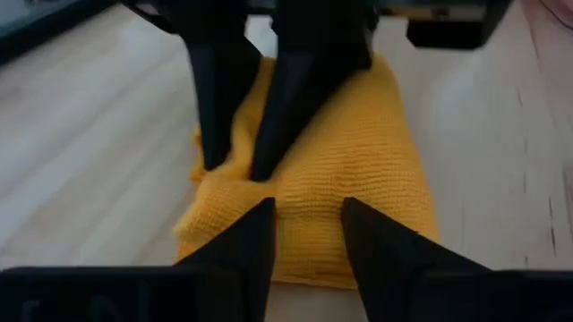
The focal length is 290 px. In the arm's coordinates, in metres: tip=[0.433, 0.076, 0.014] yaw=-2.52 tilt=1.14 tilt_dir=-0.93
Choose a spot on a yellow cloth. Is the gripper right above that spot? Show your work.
Yellow cloth: at (351, 159)
Going straight down, the gripper lands at: (315, 214)
Offset right in the image ≈ 0.014 m
Offset up in the image ≈ 0.017 m
Image right, in the arm's axes = (cos(yaw), sin(yaw)) = (cos(-2.52), sin(-2.52)) = (-0.813, -0.582)
Image up, in the arm's axes = (-sin(yaw), cos(yaw)) = (0.582, -0.813)
Move = offset right · image right + offset up · image up = 0.014 · (-0.813, -0.582) + 0.017 · (0.582, -0.813) = (-0.001, -0.022) m
Target = tip + move = (0.433, 0.076) + (-0.001, -0.022) = (0.432, 0.054) m
Distance to move = √((-0.001)² + (-0.022)²) = 0.022 m
Lined up (within 0.02 m)? 0.022 ≥ 0.02, so no
